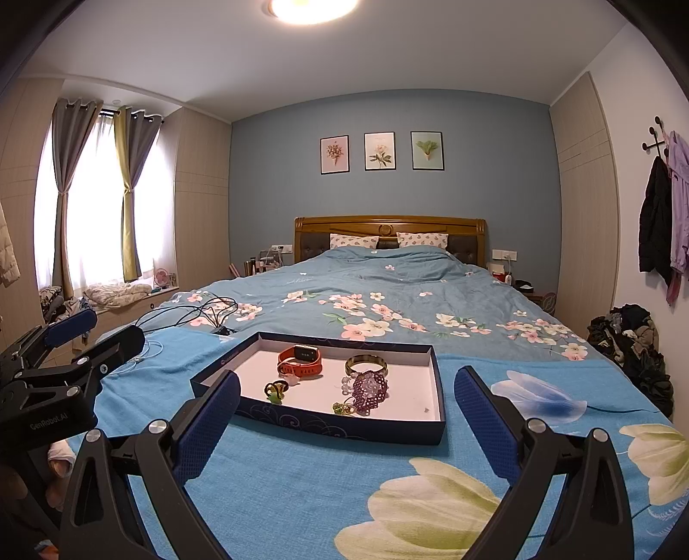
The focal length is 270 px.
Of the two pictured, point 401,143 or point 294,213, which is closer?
point 401,143

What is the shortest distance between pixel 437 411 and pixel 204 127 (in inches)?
126.30

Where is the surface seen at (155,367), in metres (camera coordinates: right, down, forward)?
(-0.313, 0.113, 0.341)

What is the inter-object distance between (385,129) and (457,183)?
851 millimetres

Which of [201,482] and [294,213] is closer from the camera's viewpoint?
[201,482]

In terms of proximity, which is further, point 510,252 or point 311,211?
point 311,211

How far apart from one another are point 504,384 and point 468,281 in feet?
4.17

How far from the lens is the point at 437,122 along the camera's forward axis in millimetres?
1986

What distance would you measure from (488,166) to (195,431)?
264.8 cm

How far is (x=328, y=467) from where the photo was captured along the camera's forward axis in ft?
0.67

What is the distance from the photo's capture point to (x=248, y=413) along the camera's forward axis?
10.39 inches

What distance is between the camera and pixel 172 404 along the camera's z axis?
0.881ft

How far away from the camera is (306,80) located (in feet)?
6.03

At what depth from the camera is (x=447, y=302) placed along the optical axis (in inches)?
43.10

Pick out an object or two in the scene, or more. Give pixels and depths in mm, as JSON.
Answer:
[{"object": "blue blanket", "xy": [301, 482], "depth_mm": 185}]

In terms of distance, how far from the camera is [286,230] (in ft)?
8.77

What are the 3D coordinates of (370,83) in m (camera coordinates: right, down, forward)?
(0.229, -2.070, 1.926)

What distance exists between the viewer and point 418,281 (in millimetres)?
1499
